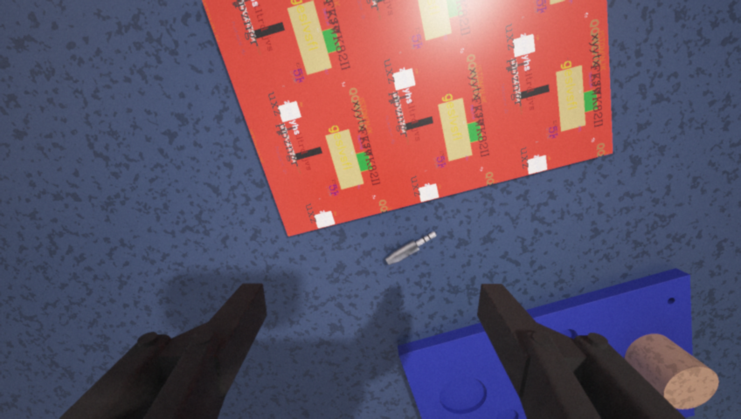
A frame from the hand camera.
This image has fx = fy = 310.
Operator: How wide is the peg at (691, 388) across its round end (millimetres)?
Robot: 33
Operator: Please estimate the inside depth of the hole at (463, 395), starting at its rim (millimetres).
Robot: 3
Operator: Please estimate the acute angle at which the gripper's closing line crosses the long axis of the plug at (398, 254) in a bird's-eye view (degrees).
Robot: 33
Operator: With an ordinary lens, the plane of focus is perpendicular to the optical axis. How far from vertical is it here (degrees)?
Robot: 74
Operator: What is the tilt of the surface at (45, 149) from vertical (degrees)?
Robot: 90
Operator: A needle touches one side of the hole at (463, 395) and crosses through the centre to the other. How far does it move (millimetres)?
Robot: 35
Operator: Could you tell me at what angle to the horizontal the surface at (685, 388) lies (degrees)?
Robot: 0
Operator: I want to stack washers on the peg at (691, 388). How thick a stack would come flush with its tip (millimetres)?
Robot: 30
